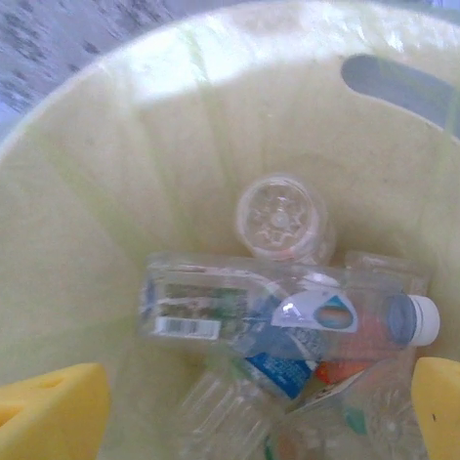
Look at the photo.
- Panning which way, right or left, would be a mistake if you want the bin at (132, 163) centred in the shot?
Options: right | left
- right
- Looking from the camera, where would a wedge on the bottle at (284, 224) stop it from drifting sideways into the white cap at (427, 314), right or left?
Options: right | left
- right
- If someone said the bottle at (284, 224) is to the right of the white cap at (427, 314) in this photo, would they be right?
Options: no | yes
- no
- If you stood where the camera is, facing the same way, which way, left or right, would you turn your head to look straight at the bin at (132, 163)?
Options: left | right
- left
